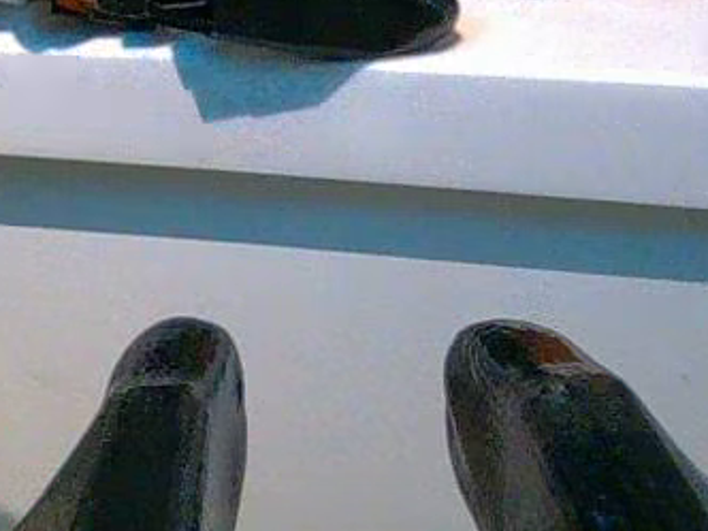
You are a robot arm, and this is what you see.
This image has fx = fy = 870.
Taking depth into account, what's the distance between the surface at (x=335, y=107) and the surface at (x=596, y=33)?

around 6.6 centimeters

I'm checking: the surface at (x=5, y=35) further than 10 centimeters from the camera?

yep

Of the surface at (x=568, y=312) and the surface at (x=596, y=33), which one is farther from the camera?

the surface at (x=568, y=312)

Report the depth value at the surface at (x=630, y=97).

around 19.8 centimeters

